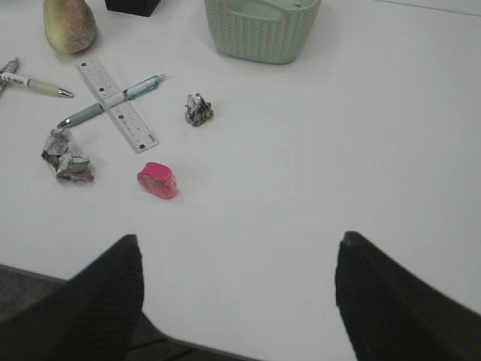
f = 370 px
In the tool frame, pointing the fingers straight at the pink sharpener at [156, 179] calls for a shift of 0.076 meters left and 0.088 meters down.
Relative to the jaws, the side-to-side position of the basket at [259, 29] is 0.035 meters right.
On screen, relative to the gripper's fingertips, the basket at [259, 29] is higher.
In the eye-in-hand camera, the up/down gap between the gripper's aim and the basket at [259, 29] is 0.036 meters up.
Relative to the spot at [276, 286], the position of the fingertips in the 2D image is higher.
